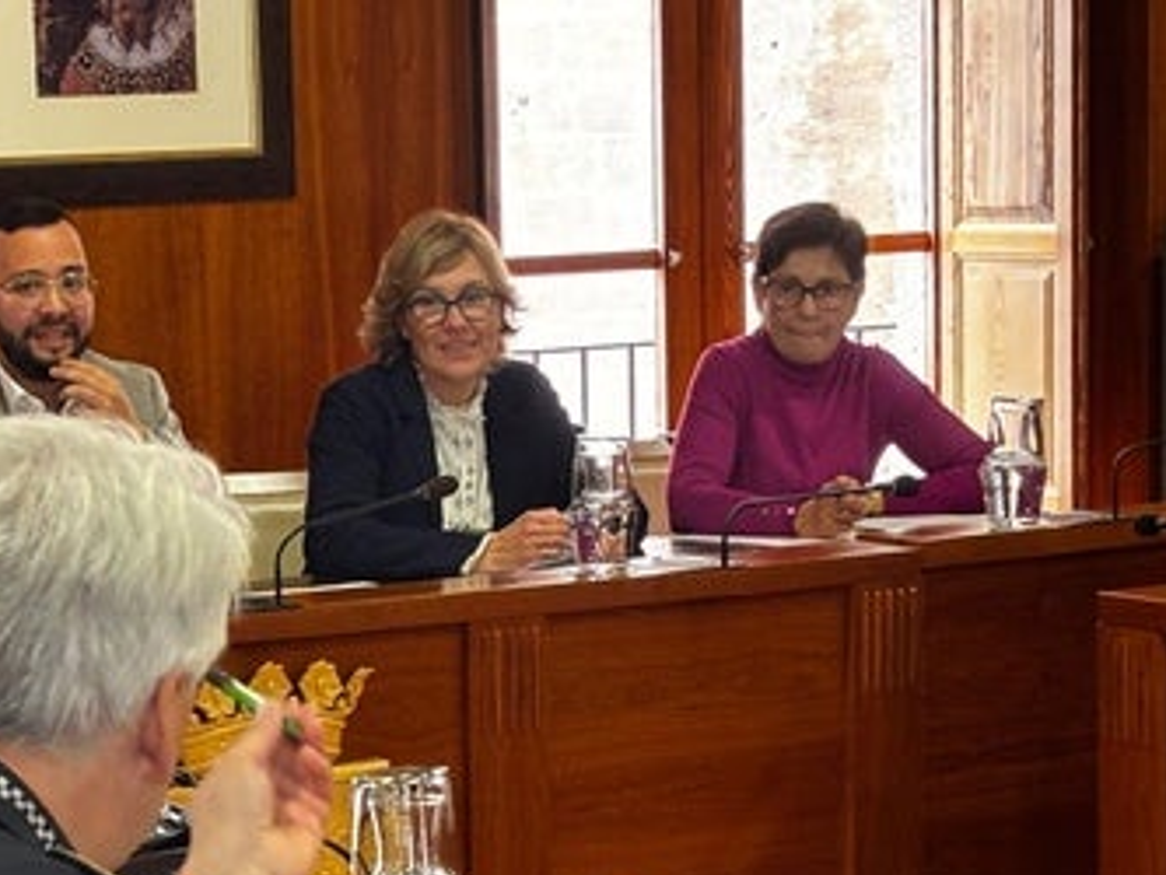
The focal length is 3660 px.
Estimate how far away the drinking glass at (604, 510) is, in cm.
555.1
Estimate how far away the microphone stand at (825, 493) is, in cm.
575.6
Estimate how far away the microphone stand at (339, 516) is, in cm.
513.9
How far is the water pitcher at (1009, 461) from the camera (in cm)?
585.2
